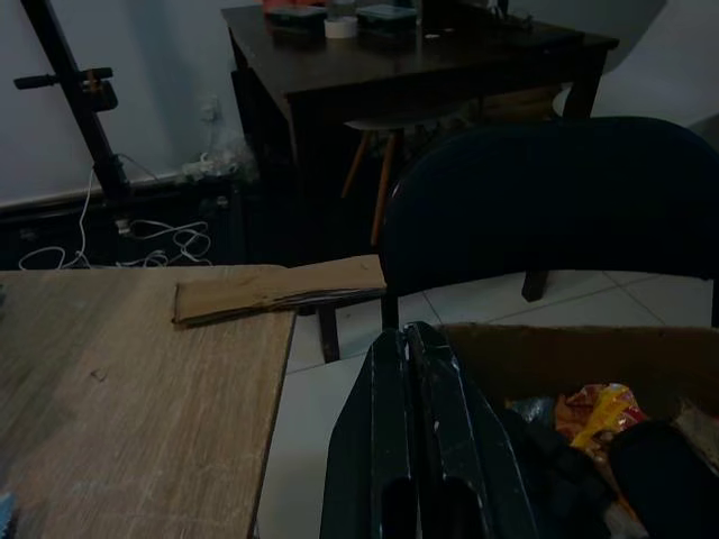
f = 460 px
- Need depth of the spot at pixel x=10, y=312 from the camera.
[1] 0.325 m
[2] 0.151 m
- 1
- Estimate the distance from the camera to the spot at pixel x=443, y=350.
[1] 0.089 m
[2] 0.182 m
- 1
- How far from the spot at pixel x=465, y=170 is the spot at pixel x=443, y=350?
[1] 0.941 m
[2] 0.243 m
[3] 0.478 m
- 3
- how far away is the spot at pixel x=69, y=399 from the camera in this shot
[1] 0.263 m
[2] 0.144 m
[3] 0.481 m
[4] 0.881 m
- 1
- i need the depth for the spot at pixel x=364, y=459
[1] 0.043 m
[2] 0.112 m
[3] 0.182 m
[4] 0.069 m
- 4
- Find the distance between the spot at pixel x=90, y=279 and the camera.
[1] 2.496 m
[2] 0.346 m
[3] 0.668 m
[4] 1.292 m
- 2
